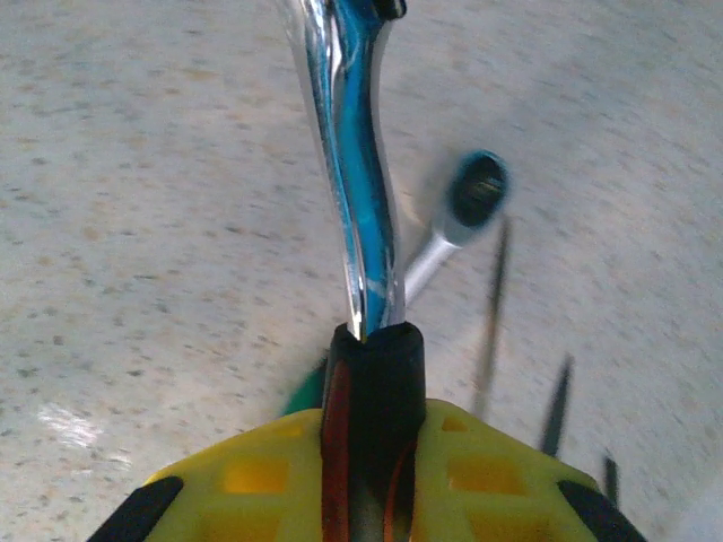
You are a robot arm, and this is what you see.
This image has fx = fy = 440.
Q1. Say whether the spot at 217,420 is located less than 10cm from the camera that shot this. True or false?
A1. false

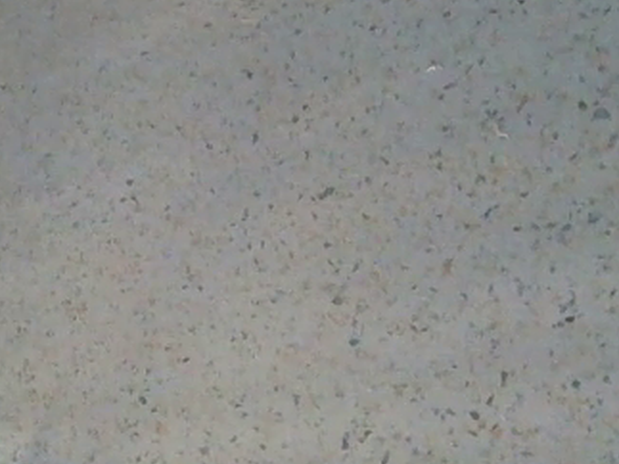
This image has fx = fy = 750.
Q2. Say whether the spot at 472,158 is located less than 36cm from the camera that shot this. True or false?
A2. true

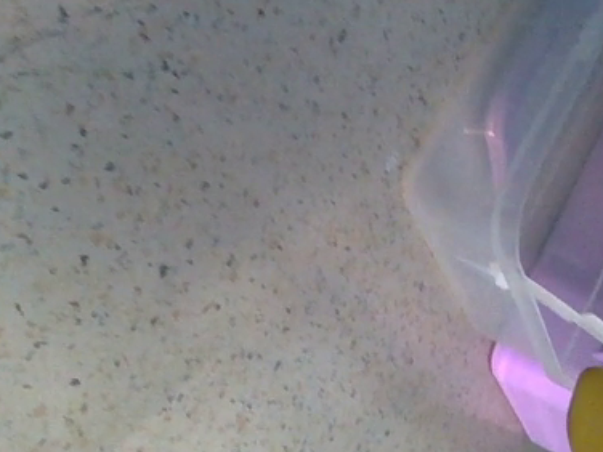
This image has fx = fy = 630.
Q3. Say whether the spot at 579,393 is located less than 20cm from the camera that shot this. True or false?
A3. true

